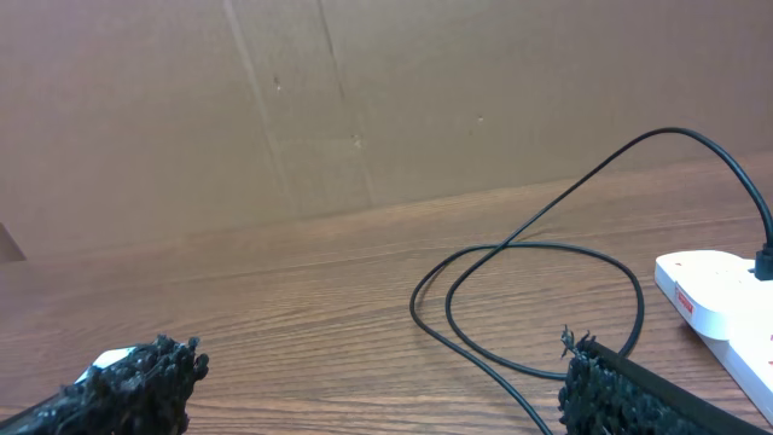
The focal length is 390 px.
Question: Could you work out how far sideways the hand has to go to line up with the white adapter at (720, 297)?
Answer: 22.8 centimeters right

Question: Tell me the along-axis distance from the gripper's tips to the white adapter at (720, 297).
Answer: Approximately 14.7 centimeters

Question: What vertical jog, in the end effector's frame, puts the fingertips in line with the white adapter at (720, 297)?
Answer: 8.9 centimeters down

